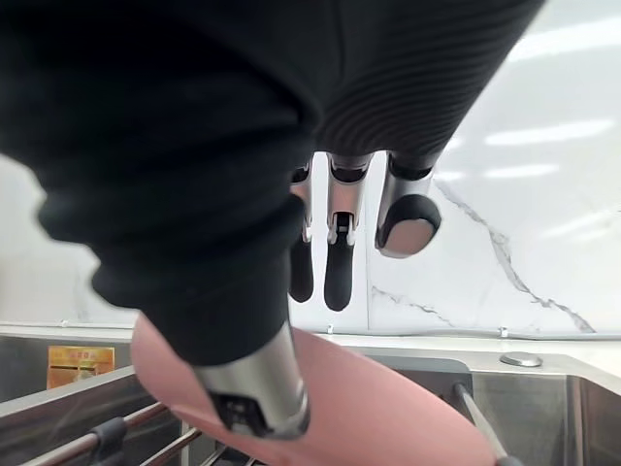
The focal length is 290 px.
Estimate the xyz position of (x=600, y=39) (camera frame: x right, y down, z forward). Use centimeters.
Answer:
(36.6, -25.4, 34.4)

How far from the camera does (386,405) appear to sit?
10.9 cm

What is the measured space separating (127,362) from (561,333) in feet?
1.666

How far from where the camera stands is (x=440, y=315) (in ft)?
1.209

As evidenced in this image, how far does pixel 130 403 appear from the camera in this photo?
20.6 cm

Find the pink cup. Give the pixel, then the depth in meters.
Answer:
(388, 408), 0.109 meters

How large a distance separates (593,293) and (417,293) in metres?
0.187

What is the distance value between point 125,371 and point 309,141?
236 mm

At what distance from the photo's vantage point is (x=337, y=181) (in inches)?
5.19

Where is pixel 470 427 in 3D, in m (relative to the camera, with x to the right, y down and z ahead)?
(0.062, 0.068, 0.109)

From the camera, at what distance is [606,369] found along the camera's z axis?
0.289m

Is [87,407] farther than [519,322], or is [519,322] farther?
[519,322]

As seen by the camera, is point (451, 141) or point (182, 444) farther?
point (451, 141)

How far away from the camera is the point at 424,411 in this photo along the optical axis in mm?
109

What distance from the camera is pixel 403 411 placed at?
0.356ft

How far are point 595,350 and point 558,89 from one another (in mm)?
307

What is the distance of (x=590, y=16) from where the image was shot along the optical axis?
347 mm
